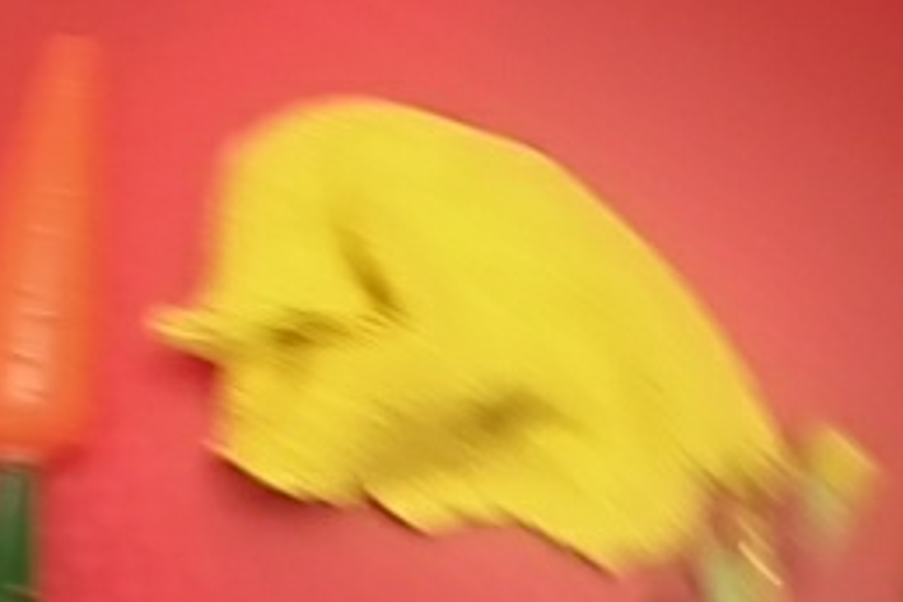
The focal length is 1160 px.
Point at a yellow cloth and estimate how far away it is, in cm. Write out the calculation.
Location: (446, 341)
Edges: (214, 257), (782, 446)
Apparent size = sqrt((782 - 214)**2 + (446 - 257)**2) = 599 px
True size ~ 12.6 cm
Distance from the camera = focal length * true size / apparent size = 1160 * 12.6 / 599 = 24.4 cm
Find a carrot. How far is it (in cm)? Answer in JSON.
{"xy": [26, 320], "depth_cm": 24.0}
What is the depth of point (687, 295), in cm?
24.8
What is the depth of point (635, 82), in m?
0.263
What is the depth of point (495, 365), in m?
0.235
